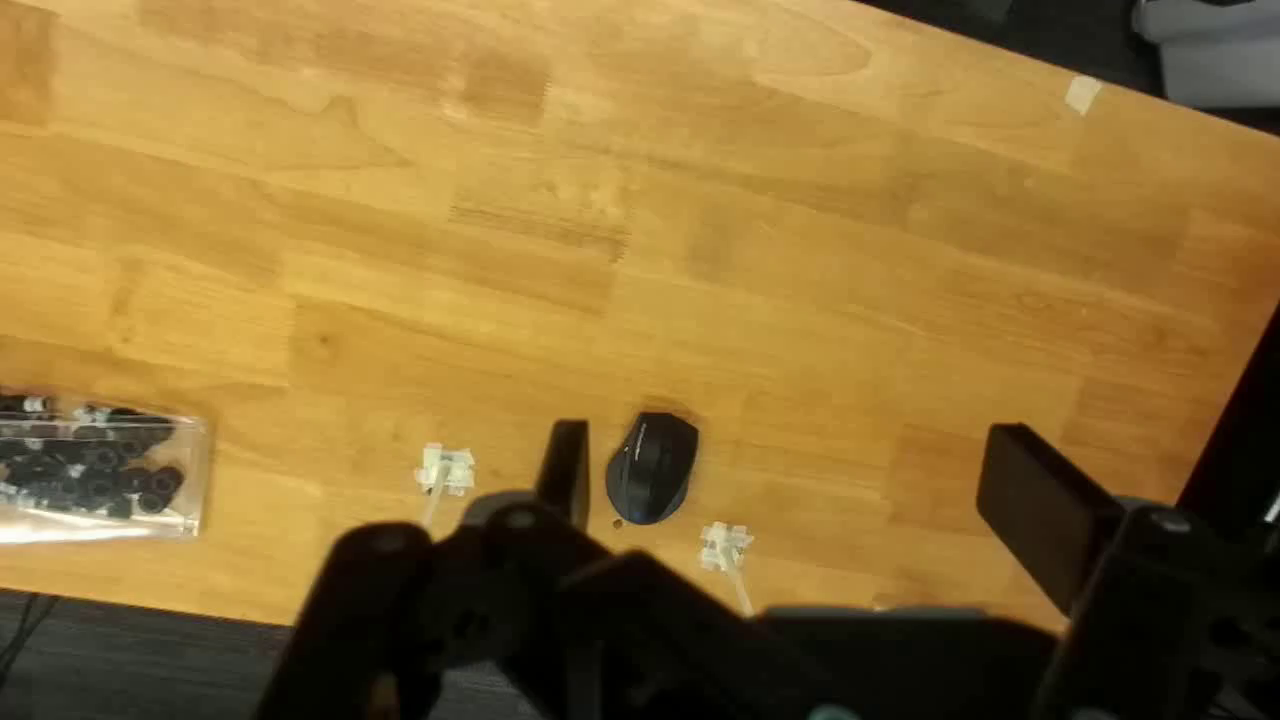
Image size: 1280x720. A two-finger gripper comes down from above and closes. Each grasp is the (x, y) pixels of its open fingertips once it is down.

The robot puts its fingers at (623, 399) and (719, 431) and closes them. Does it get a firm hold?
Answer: No

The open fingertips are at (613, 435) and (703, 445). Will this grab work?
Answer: Yes

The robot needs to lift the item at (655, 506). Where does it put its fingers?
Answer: [[600, 462], [698, 468]]

